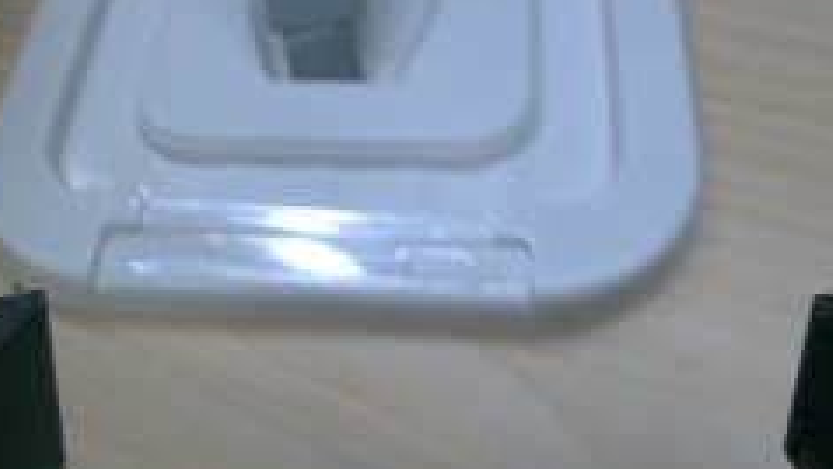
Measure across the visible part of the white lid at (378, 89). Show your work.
Physical span: about 17.1 cm
Edges: (8, 89), (691, 89)
Apparent span = 691 - 8 = 683 px
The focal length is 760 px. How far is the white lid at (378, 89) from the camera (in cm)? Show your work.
Distance from the camera = focal length * physical span / apparent span = 760 * 17.1 / 683 = 19.0 cm
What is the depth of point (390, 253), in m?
0.164
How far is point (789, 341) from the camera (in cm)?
15.6
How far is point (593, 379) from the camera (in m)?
0.155
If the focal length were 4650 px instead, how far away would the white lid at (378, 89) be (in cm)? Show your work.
Distance from the camera = focal length * physical span / apparent span = 4650 * 17.1 / 683 = 116.4 cm
